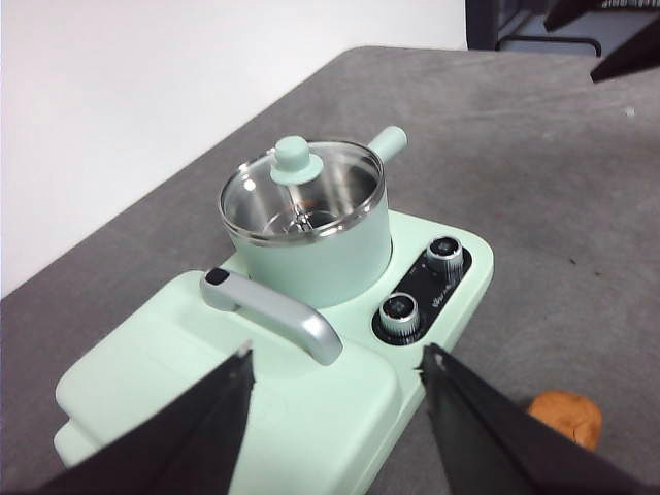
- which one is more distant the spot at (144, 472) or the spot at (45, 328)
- The spot at (45, 328)
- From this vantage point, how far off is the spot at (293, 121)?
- Around 0.864 meters
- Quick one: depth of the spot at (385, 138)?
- Around 0.522 meters
